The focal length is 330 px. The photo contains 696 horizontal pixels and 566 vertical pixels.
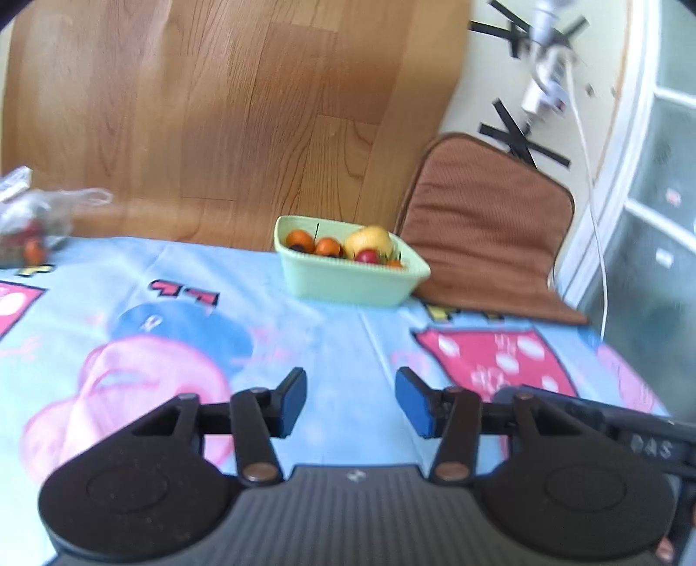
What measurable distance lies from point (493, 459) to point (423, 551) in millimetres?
205

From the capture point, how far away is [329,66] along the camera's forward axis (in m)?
0.334

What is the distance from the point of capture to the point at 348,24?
11.96 inches

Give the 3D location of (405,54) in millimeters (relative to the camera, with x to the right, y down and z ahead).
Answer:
(65, -323, 334)

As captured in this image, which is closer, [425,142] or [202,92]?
[202,92]

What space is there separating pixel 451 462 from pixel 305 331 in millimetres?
241

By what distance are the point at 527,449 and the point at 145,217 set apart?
50.2 centimetres

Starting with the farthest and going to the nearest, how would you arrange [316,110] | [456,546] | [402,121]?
[402,121] > [316,110] > [456,546]

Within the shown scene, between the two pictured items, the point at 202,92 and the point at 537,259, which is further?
the point at 537,259

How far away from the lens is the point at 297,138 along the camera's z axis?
15.58 inches

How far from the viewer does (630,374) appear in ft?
1.188

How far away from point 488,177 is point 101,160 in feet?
1.983

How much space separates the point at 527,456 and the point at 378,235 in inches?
14.78

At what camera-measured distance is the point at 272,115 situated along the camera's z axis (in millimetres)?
365

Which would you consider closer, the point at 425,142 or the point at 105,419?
the point at 105,419

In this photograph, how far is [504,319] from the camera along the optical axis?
410 mm

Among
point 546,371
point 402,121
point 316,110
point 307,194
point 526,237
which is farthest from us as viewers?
point 526,237

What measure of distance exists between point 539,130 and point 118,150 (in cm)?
68.2

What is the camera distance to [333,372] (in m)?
0.256

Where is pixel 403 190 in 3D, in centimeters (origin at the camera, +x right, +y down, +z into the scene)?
(7.1, -16.7, 47.5)

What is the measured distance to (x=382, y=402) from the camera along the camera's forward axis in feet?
0.782

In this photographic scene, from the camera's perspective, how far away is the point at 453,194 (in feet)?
1.547

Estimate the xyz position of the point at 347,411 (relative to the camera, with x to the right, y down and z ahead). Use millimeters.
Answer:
(-6, 80, 223)
